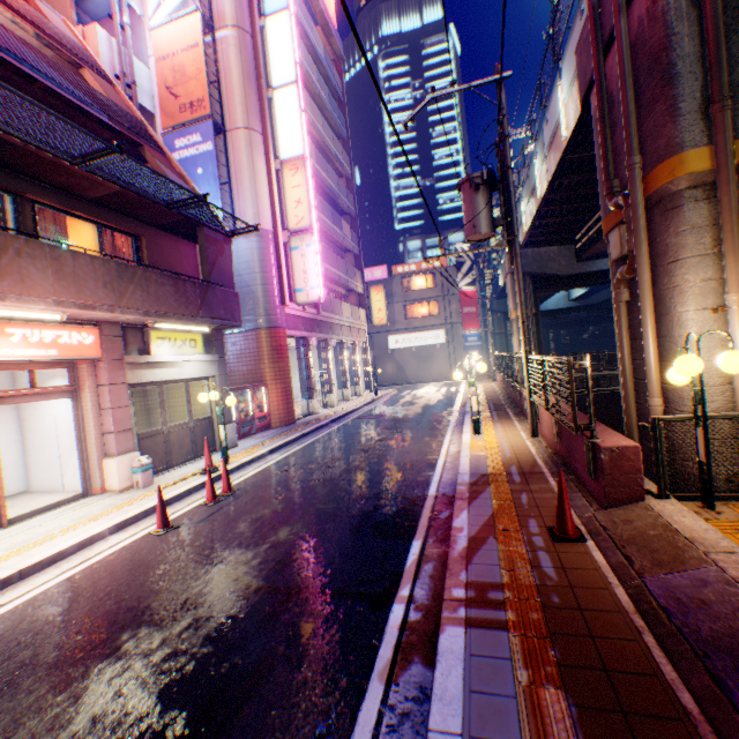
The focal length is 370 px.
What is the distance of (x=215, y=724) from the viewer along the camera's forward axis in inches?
115

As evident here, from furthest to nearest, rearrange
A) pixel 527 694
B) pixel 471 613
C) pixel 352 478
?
pixel 352 478 > pixel 471 613 > pixel 527 694

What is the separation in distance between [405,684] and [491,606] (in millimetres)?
1086

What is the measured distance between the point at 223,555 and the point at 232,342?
12.9 m

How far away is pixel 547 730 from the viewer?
7.91 ft

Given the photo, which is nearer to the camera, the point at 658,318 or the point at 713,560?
the point at 713,560

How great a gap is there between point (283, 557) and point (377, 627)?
6.98ft

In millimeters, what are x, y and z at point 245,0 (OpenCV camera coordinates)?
(-5679, -16880, 16906)

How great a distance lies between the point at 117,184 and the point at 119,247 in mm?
2612

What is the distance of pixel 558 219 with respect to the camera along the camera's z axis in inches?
801

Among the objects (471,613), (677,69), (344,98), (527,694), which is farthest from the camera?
(344,98)

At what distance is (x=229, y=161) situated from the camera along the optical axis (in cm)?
1672

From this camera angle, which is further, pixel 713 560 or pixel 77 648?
pixel 77 648

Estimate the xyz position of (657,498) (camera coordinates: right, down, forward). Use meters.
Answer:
(3.97, 1.77, 5.09)

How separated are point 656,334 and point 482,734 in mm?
6531

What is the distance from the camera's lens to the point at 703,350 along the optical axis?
18.2ft

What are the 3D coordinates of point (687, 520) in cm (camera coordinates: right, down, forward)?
(380, 180, 442)

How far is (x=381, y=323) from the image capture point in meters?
30.7

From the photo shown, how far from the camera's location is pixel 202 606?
4461 millimetres

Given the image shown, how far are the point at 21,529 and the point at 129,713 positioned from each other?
612 cm

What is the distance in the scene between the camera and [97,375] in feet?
29.6

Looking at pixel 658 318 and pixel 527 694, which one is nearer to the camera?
pixel 527 694

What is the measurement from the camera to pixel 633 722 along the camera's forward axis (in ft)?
7.91
